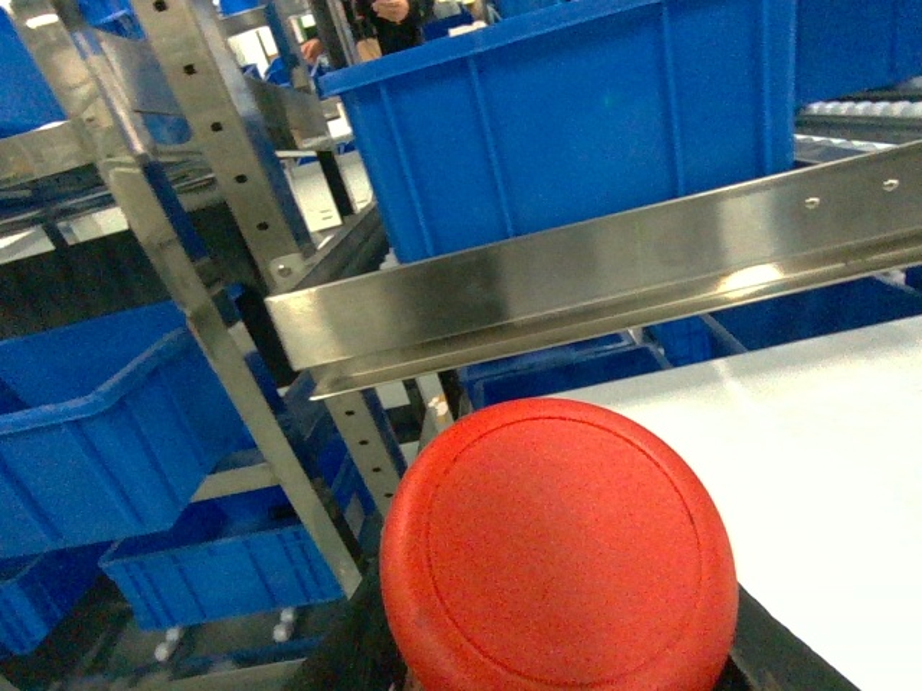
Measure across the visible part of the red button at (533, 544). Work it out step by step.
Actual size: about 3.8 cm
Endpoints: (383, 544), (728, 544)
Apparent size = 728 - 383 = 345 px
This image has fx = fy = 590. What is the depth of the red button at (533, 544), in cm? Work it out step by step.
Distance = focal length * actual size / apparent size = 590 * 3.8 / 345 = 6.5 cm
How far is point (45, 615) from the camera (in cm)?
108.1
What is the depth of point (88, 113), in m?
0.513
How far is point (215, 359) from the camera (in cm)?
61.7
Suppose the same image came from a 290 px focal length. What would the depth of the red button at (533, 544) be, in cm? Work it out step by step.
Distance = focal length * actual size / apparent size = 290 * 3.8 / 345 = 3.2 cm
